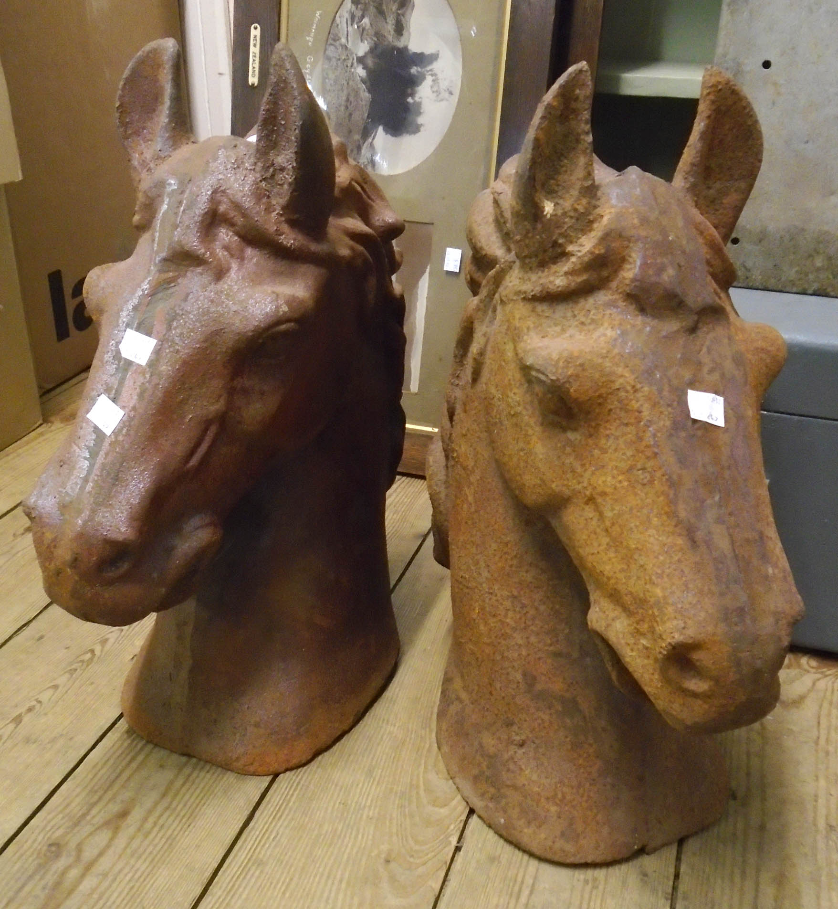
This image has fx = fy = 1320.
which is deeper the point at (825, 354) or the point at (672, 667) the point at (825, 354)
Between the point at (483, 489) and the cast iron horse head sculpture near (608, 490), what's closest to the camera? the cast iron horse head sculpture near (608, 490)
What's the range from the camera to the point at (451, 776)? around 1024 mm
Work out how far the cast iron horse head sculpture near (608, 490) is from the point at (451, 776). around 326 mm
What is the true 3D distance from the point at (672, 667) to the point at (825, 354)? around 438 mm
